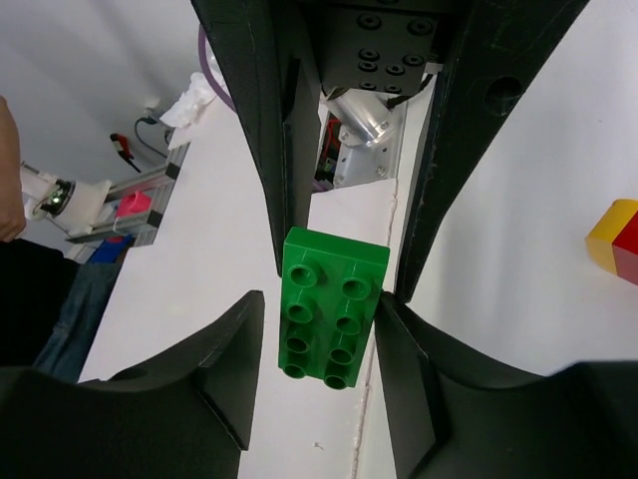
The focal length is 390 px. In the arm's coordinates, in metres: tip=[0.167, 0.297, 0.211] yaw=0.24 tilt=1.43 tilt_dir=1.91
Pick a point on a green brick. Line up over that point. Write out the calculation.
Green brick: pixel (333, 274)
Spot straight below the gripper: (486, 389)
Error right in the picture ≈ 0.023 m (as if seen from straight overhead; perspective puts the point's pixel left of the landing spot)
Error up in the picture ≈ -0.004 m
Picture right, in the arm's axes = (cos(yaw), sin(yaw)) = (cos(0.24), sin(0.24)) = (0.971, 0.238)
Picture up, in the arm's axes = (-sin(yaw), cos(yaw)) = (-0.238, 0.971)
Move = error right × picture right + error up × picture up = 0.023 × (0.971, 0.238) + (-0.004) × (-0.238, 0.971) = (0.023, 0.002) m
Target = tip + move = (0.167, 0.297) + (0.023, 0.002) = (0.190, 0.299) m
Length of the move = √(0.023² + 0.002²) = 0.023 m
Lined up before moving (within 0.02 m)? 0.023 ≥ 0.02, so no
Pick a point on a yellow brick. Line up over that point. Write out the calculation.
Yellow brick: pixel (621, 212)
Spot straight below the gripper: (486, 389)
Error right in the picture ≈ 0.121 m
Error up in the picture ≈ 0.085 m
Picture right, in the arm's axes = (cos(yaw), sin(yaw)) = (cos(0.24), sin(0.24)) = (0.971, 0.238)
Picture up, in the arm's axes = (-sin(yaw), cos(yaw)) = (-0.238, 0.971)
Move = error right × picture right + error up × picture up = 0.121 × (0.971, 0.238) + 0.085 × (-0.238, 0.971) = (0.097, 0.111) m
Target = tip + move = (0.167, 0.297) + (0.097, 0.111) = (0.264, 0.408) m
Length of the move = √(0.097² + 0.111²) = 0.147 m
Lined up before moving (within 0.02 m)? 0.147 ≥ 0.02, so no
